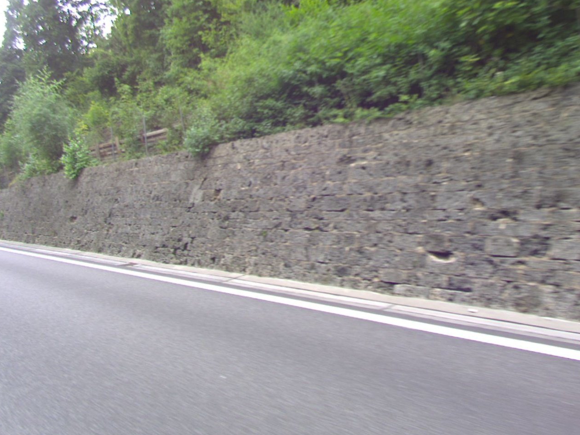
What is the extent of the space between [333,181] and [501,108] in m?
3.25

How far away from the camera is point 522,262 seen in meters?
5.87

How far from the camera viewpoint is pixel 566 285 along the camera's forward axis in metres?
5.39

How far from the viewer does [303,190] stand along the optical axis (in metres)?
9.18

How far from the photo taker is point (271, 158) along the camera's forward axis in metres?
10.2

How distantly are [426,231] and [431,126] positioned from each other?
5.68ft

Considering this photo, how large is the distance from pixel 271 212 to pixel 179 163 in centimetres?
456

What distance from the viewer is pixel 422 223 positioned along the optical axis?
7.04 metres

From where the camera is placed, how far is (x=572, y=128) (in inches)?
224

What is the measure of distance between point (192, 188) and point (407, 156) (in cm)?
655

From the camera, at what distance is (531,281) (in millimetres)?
5653

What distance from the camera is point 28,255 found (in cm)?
1688

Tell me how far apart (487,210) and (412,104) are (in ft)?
8.32

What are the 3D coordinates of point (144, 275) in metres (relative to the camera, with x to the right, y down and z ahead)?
(-3.27, 1.28, 10.76)

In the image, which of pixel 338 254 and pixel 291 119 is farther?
pixel 291 119

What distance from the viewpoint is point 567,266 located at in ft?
17.8

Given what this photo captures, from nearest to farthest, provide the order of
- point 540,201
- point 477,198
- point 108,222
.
point 540,201, point 477,198, point 108,222

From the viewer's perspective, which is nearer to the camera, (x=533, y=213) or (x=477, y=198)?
(x=533, y=213)

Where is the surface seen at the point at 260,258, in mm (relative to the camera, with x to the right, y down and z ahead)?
(-604, 825, 9663)

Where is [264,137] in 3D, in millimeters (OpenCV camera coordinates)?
(-579, -1791, 10566)

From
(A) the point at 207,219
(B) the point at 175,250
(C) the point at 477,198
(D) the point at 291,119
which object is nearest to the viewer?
(C) the point at 477,198

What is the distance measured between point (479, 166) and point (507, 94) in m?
1.12

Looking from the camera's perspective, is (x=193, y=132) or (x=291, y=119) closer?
(x=291, y=119)
